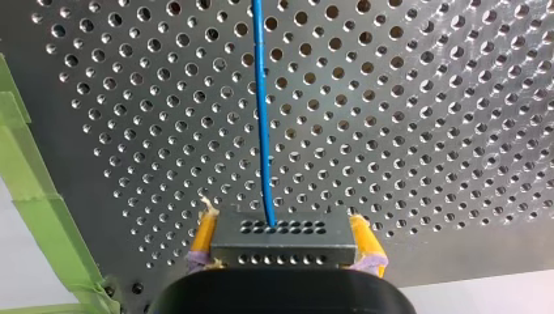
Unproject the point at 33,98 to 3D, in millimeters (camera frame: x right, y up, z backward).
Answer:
(-178, 50, -287)

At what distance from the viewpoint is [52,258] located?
365mm

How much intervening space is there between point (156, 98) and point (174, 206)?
0.10 metres

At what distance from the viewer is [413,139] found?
0.984ft

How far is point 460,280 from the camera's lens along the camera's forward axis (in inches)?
14.68

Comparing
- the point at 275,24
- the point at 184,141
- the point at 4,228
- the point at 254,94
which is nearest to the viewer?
the point at 275,24

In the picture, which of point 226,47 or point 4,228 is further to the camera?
point 4,228

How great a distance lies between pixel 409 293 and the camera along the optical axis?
38.3 cm

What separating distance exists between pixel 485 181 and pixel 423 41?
0.13 metres

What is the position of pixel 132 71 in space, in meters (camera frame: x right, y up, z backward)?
(-0.102, 0.068, -0.276)

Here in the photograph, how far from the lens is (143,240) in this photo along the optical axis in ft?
1.16

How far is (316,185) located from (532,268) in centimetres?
22.3

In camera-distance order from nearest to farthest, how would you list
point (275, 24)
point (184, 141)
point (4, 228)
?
point (275, 24) < point (184, 141) < point (4, 228)

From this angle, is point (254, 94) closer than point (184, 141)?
Yes

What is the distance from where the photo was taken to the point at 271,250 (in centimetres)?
11.3

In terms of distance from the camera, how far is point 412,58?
269 mm

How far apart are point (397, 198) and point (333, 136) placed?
0.258ft

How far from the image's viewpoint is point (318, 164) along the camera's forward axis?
1.023 ft

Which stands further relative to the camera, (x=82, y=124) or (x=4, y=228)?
(x=4, y=228)

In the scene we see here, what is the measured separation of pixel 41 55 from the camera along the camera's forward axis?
27.2 centimetres

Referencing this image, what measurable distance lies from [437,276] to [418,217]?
7.5 cm

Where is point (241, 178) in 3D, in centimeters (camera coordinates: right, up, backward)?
(-3.1, -0.9, -31.9)

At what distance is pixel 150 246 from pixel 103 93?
14.4 centimetres
